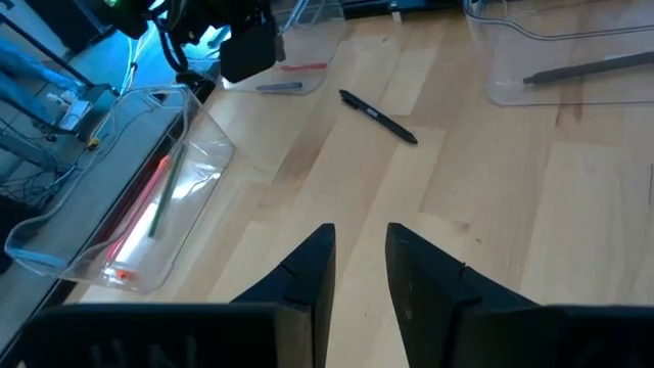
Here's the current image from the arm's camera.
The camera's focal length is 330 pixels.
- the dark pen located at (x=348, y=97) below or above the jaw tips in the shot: above
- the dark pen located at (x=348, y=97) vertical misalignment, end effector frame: 2cm up
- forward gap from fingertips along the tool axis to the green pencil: 35cm
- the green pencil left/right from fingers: 25cm left
